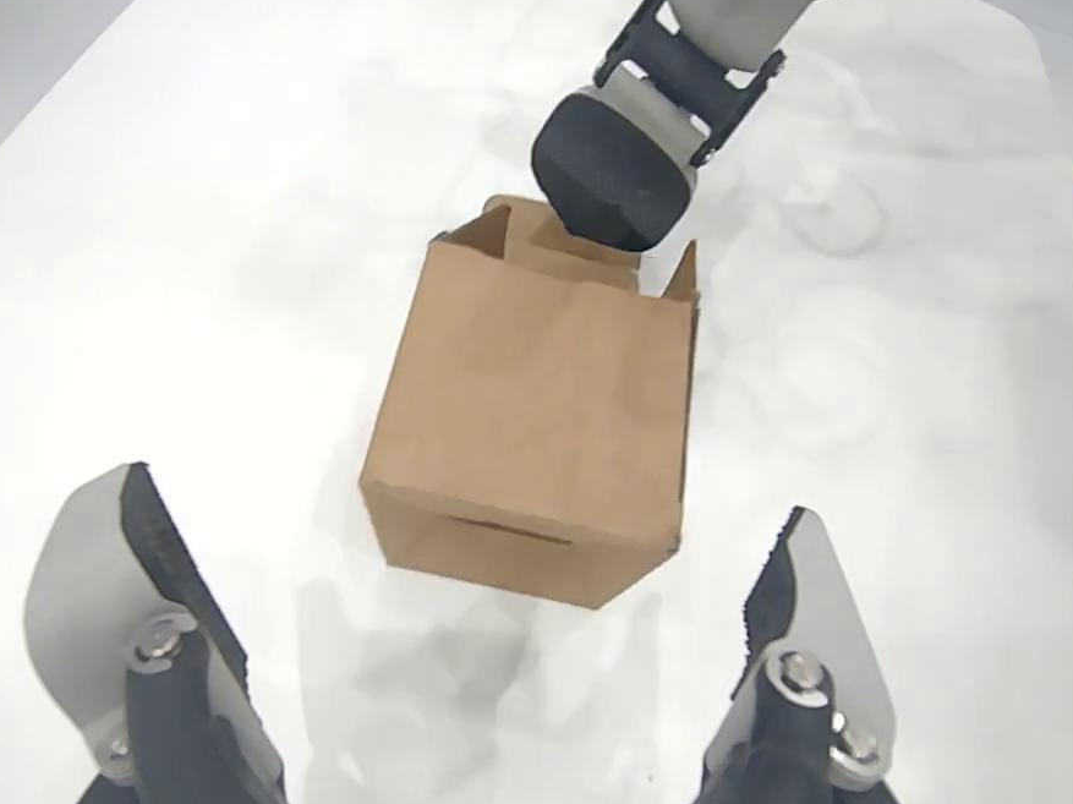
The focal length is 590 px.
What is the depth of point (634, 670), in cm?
21.2
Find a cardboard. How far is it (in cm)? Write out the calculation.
Pixel: (526, 458)
Opposite edges: (393, 367), (687, 433)
Size in the image = √((687 - 393)² + (433 - 367)²) = 301 px
True size ≈ 8.1 cm
Distance = focal length × true size / size in the image = 590 × 8.1 / 301 = 15.9 cm
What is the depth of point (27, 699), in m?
0.187
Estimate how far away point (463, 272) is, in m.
0.170
